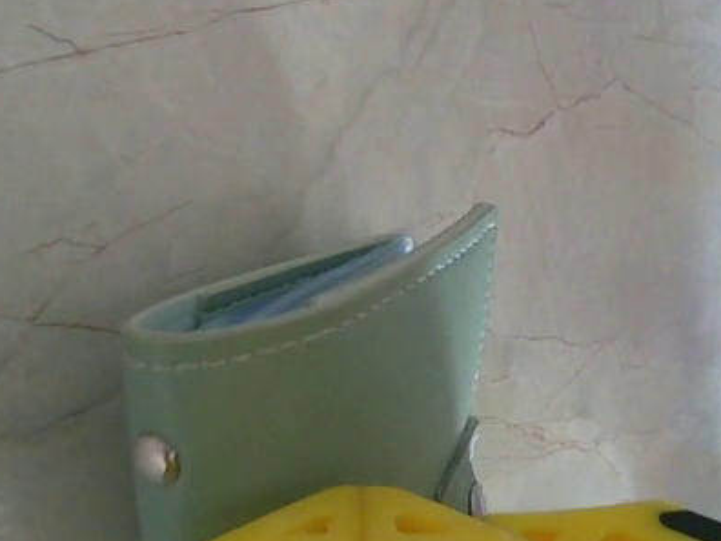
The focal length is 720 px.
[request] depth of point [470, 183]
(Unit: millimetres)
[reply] 174 millimetres
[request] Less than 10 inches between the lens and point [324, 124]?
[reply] yes
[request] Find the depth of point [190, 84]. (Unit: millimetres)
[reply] 116 millimetres
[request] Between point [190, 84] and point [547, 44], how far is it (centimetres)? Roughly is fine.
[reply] 11 centimetres
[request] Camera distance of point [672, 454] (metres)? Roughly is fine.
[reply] 0.30 metres
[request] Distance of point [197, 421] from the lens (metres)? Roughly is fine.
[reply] 0.08 metres
